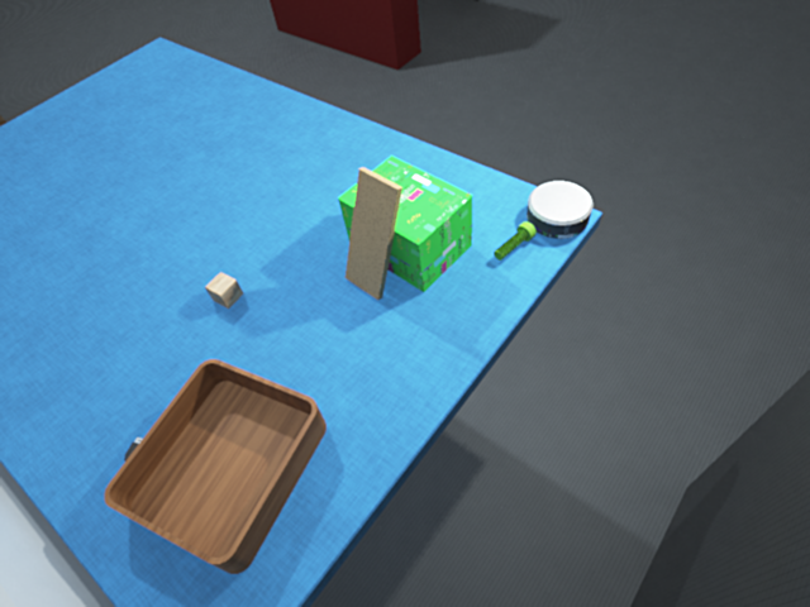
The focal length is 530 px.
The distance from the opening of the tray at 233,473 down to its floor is 4cm.
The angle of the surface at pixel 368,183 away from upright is 24 degrees.
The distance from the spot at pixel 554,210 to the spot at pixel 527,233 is 5cm.
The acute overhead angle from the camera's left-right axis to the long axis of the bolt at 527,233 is 43 degrees.
